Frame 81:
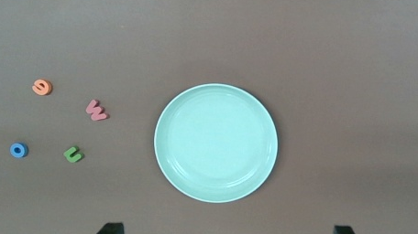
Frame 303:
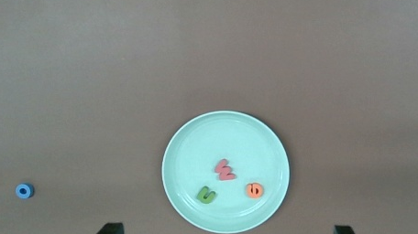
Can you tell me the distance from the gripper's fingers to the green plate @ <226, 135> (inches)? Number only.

15.8

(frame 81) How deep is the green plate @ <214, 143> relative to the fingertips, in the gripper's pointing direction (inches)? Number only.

16.7

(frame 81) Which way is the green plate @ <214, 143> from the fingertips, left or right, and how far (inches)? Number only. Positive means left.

2.1

